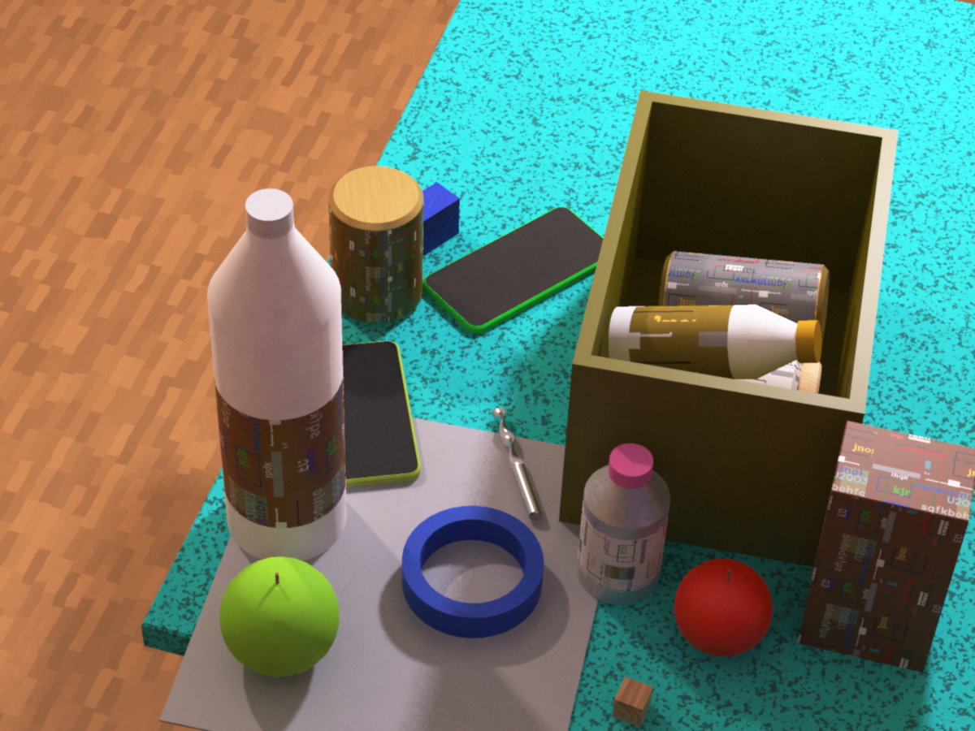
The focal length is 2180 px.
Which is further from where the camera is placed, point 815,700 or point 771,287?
point 771,287

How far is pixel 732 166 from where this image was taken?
1.712m

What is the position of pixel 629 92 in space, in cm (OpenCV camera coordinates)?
(12.7, -24.5, 195.6)

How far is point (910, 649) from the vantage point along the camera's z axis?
1514mm

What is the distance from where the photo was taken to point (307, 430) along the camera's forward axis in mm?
1479

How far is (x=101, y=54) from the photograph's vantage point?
3.243 m

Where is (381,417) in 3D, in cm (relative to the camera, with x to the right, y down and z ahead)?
(-8.1, 3.9, 166.6)

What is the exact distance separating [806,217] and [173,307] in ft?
4.371

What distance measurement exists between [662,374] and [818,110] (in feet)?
1.802

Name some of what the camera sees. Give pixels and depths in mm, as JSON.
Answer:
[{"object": "cube", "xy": [632, 702], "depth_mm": 1480}, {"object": "can", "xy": [377, 243], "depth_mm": 1678}]

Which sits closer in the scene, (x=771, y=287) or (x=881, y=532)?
(x=881, y=532)

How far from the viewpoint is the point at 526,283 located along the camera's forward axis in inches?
69.83

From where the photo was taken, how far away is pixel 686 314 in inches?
61.02

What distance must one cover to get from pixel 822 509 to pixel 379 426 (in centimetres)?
34.5

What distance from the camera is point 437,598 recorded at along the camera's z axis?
1.529 m

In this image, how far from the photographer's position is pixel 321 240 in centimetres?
298.1

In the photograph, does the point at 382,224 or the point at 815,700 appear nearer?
the point at 815,700

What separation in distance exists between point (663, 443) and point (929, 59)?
0.648m
